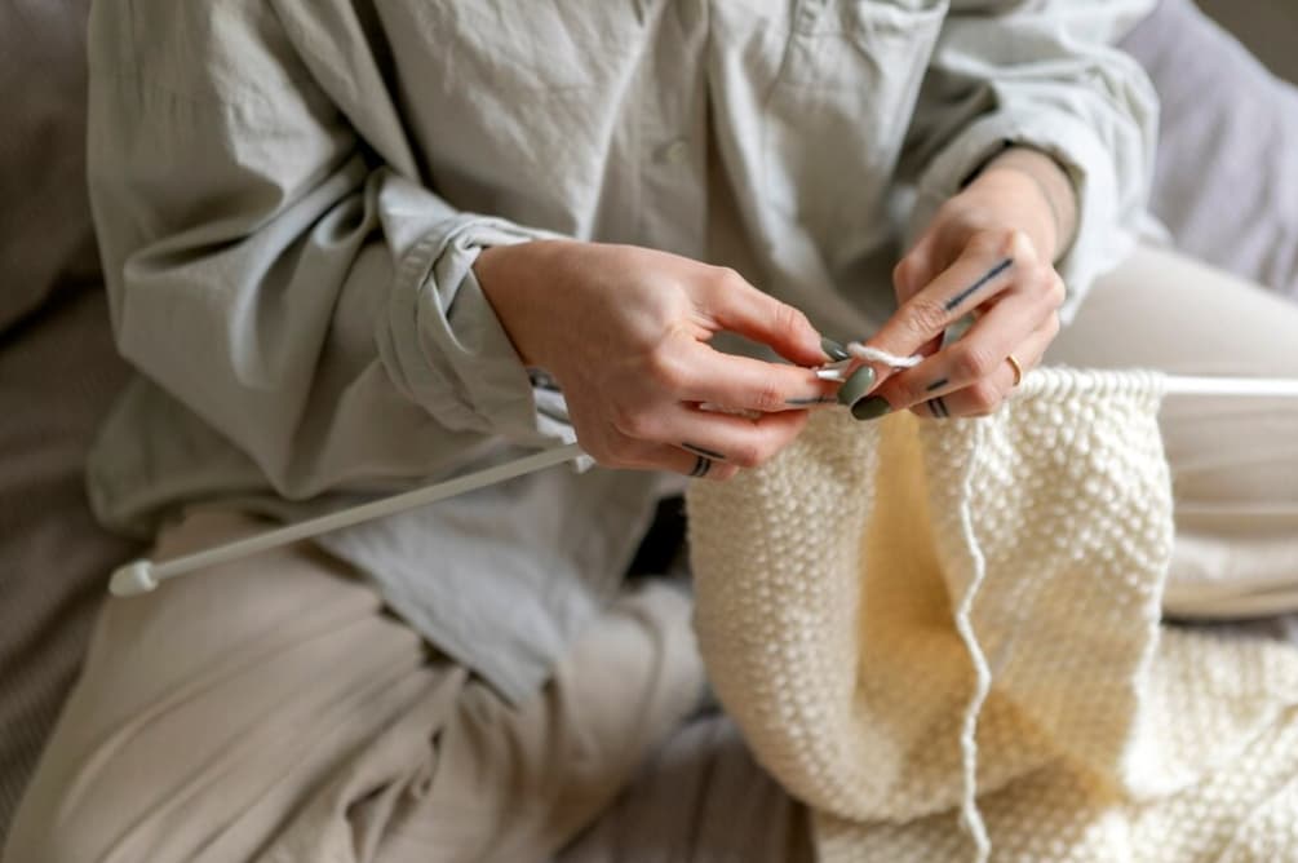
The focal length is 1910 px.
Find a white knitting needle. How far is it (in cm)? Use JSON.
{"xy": [329, 522], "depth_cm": 75.7}
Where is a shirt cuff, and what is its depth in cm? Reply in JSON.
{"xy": [1082, 172], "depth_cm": 82.4}
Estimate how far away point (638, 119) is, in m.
0.817
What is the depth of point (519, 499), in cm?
88.8
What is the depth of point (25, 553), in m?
0.925
